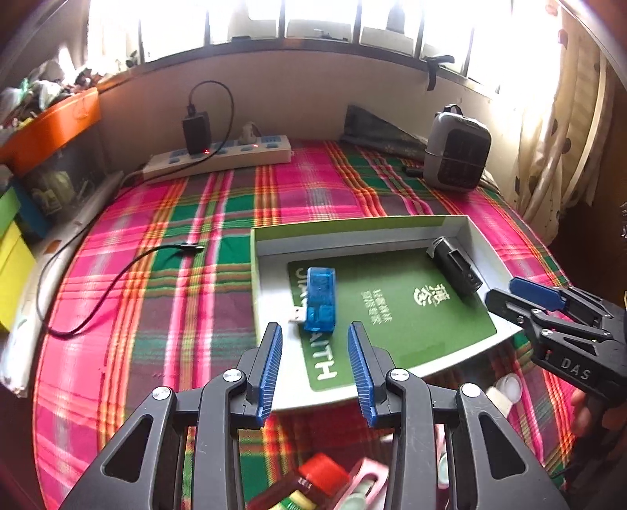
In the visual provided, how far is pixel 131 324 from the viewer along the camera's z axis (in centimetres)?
16.7

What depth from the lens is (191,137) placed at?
315mm

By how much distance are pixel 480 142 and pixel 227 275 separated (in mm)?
408

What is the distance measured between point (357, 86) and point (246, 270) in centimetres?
41.6

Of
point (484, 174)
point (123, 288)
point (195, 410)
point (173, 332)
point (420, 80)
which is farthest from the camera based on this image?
point (484, 174)

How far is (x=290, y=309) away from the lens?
19.0 centimetres

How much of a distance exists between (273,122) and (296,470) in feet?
1.669

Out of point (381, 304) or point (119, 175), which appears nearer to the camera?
point (381, 304)

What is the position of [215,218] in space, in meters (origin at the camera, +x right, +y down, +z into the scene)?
(-0.114, -0.056, 0.263)

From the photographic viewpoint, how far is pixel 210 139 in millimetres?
349

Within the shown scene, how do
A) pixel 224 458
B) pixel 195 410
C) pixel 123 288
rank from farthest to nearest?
pixel 123 288 → pixel 195 410 → pixel 224 458

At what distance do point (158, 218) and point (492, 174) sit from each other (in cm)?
78.2

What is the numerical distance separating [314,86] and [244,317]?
1.395ft

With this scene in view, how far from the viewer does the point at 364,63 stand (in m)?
0.336

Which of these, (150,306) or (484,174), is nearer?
(150,306)

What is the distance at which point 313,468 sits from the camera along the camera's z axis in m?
0.097

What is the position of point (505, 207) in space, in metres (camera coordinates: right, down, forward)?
(0.385, -0.118, 0.360)

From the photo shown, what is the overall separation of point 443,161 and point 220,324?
369 mm

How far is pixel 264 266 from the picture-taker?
8.56 inches

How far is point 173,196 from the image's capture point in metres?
0.298

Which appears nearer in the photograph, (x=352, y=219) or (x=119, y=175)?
(x=352, y=219)

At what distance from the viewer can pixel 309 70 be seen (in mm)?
340

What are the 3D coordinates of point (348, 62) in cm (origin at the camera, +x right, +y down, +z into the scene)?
(6.7, -38.6, 33.4)
